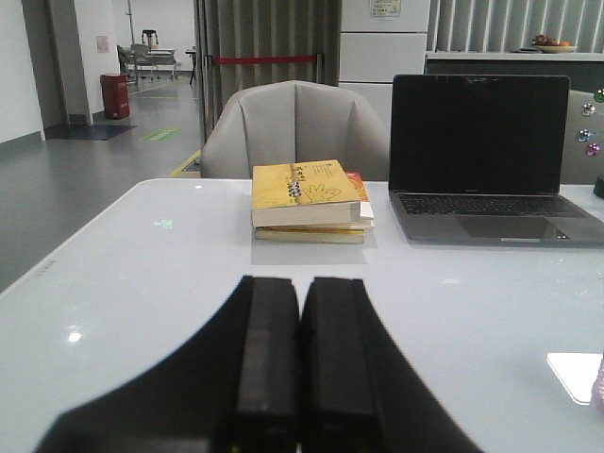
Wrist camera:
Work out whether the surface at (198,326) or the surface at (294,148) is the more distant one.
A: the surface at (198,326) B: the surface at (294,148)

B

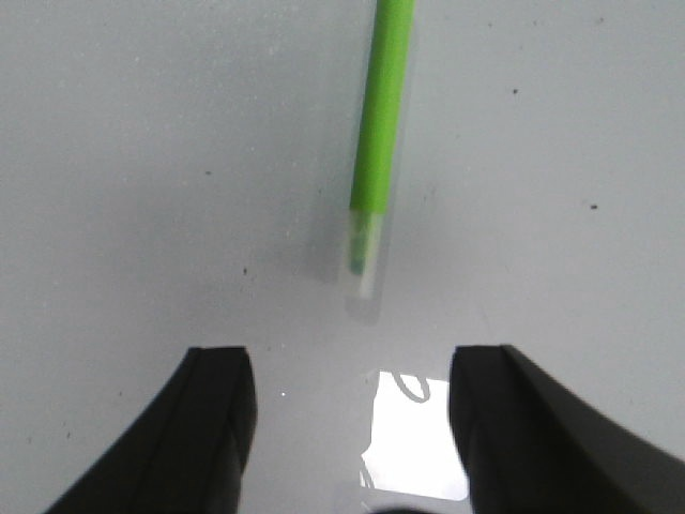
Work out whether the surface at (335,70) or the surface at (611,449) is the more distant one.
A: the surface at (335,70) B: the surface at (611,449)

A

